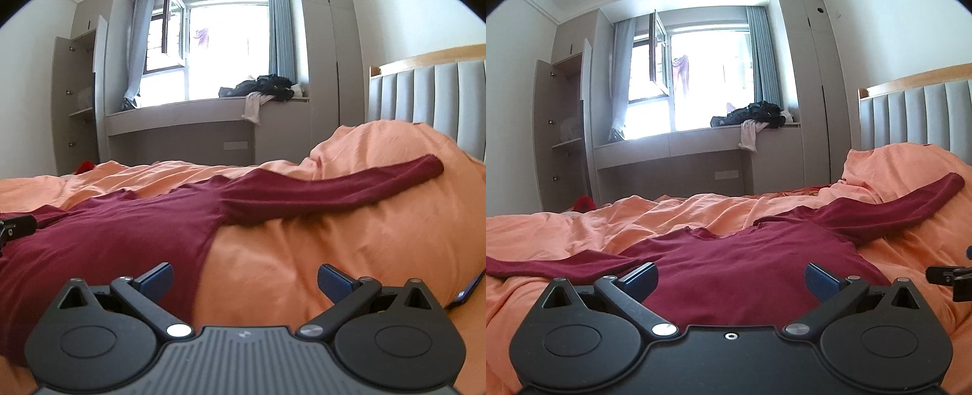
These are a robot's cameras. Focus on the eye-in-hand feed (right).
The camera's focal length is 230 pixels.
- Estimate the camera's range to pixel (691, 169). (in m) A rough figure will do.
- 2.33 meters
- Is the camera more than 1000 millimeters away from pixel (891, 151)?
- no
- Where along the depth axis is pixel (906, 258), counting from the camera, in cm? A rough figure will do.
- 34 centimeters
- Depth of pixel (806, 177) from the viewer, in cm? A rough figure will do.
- 198 centimeters
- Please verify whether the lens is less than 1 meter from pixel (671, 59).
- no
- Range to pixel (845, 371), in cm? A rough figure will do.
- 4 centimeters
